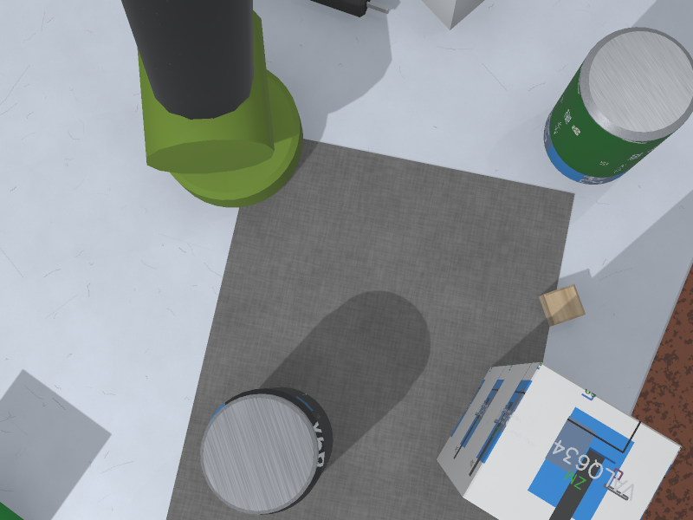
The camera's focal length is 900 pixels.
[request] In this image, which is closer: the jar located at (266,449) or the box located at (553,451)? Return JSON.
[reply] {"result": "box"}
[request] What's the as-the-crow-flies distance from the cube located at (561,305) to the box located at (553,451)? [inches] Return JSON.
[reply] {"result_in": 7.6}
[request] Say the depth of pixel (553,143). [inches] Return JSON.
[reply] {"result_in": 23.4}
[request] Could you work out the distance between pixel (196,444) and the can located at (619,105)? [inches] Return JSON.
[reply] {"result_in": 13.5}
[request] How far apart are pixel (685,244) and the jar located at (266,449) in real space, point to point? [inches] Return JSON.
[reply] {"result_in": 12.6}
